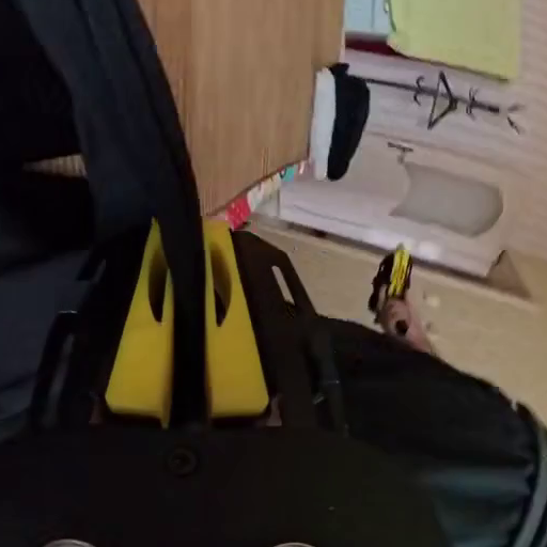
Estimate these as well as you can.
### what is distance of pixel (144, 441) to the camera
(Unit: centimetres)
I'd estimate 5.0 cm.

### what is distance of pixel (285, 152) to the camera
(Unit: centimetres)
I'd estimate 63.7 cm.

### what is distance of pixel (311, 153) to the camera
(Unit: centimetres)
I'd estimate 79.8 cm.

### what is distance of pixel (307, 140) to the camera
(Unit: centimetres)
I'd estimate 77.0 cm.

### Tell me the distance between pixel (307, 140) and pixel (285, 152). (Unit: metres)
Roughly 0.173 m in a straight line.

